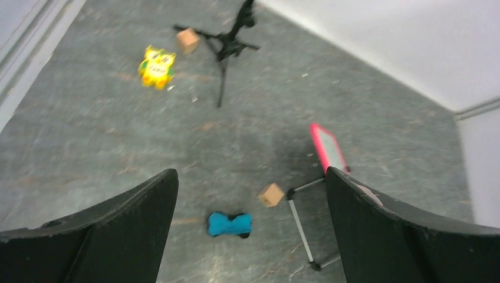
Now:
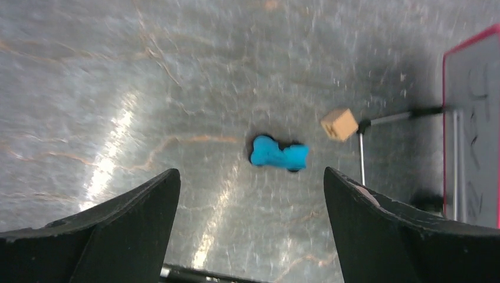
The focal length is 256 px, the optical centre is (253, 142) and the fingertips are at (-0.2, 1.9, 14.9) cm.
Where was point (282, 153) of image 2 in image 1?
[232, 223]
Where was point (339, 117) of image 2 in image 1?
[267, 190]
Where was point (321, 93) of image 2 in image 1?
[254, 176]
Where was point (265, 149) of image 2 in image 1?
[218, 222]
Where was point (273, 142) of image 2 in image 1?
[223, 215]
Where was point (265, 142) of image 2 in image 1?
[217, 216]
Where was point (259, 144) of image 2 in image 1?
[213, 218]
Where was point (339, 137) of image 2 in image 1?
[272, 204]
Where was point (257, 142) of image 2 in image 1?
[212, 218]
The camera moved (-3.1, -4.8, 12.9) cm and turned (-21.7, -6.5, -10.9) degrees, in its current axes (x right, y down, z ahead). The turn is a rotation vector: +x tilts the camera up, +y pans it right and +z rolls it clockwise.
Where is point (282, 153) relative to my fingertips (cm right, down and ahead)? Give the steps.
Match in image 1: (232, 223)
Lens distortion: small
Corrected for the turn = (232, 223) rotated by (21.7, 6.5, 10.9) degrees = (256, 121)
Disparity in y = 121 - 153 = -32 px
Pixels from centre = 121 - 142 = -21 px
Depth = (focal length * move down - pixels from centre * move ahead) / disparity = (256 * (-4.8) - (-21) * 12.9) / (-32) = (-1228.8 - (-270.9)) / (-32) = -957.9 / (-32) = 29.9 cm
Right of the camera = (x - centre x) * depth / focal length = (282 - 253) * 29.9 / 256 = 3.4 cm
Down from the camera = (y - centre y) * depth / focal length = (153 - 142) * 29.9 / 256 = 1.3 cm
From the fingertips = (right, down, depth) - fingertips = (3.4, 1.3, 29.9) - (-0.2, 1.9, 14.9) = (3.6, -0.6, 15.0) cm
Between the fingers? no
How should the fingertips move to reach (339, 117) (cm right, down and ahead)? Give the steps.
Match in image 1: (267, 190)
Lens distortion: small
Corrected for the turn = (267, 190) rotated by (21.7, 6.5, 10.9) degrees = (296, 97)
Disparity in x = 296 - 339 = -43 px
Pixels from centre = 296 - 253 = 43 px
Depth = (focal length * move right - pixels from centre * move ahead) / disparity = (256 * (-3.1) - 43 * 12.9) / (-43) = (-793.6 - 554.7) / (-43) = -1348.3 / (-43) = 31.4 cm
Right of the camera = (x - centre x) * depth / focal length = (339 - 253) * 31.4 / 256 = 10.5 cm
Down from the camera = (y - centre y) * depth / focal length = (117 - 142) * 31.4 / 256 = -3.1 cm
From the fingertips = (right, down, depth) - fingertips = (10.5, -3.1, 31.4) - (-0.2, 1.9, 14.9) = (10.7, -5.0, 16.5) cm
Between the fingers? no
